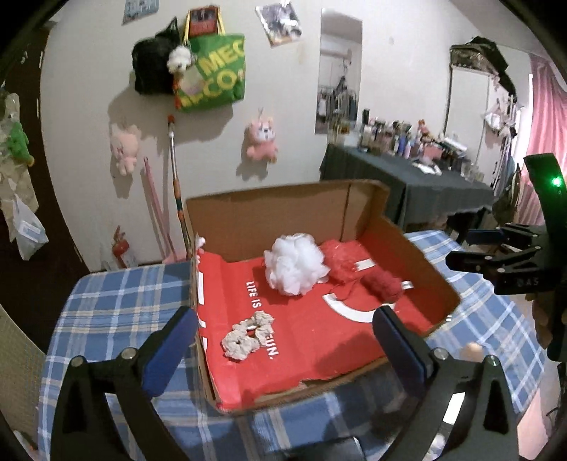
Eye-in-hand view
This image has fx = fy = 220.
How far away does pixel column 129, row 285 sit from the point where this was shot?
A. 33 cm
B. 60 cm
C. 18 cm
A
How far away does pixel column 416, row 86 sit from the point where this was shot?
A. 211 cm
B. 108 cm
B
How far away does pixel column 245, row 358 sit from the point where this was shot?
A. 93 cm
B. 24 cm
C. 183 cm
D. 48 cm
B
